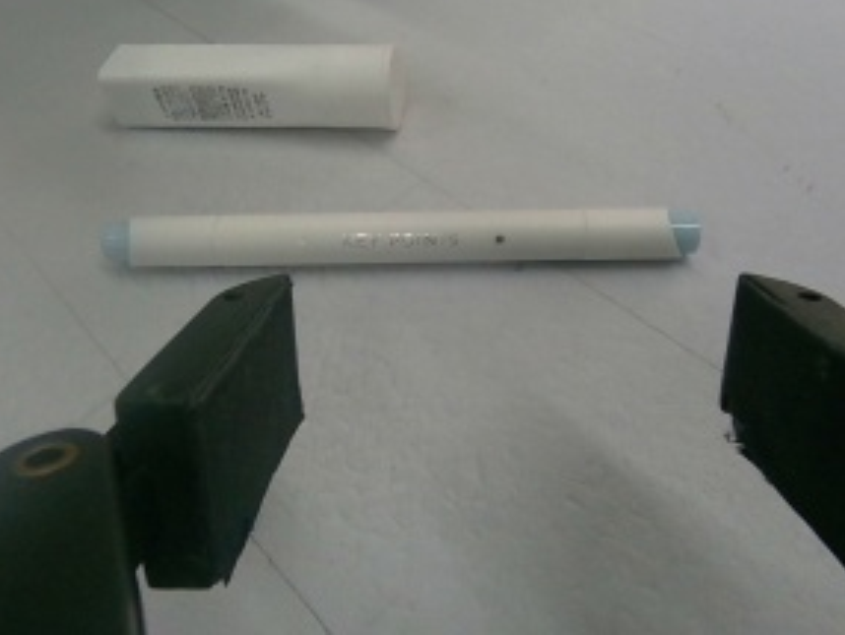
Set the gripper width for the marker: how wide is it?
roughly 1.2 centimetres
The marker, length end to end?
roughly 14.4 centimetres
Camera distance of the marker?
roughly 15.7 centimetres
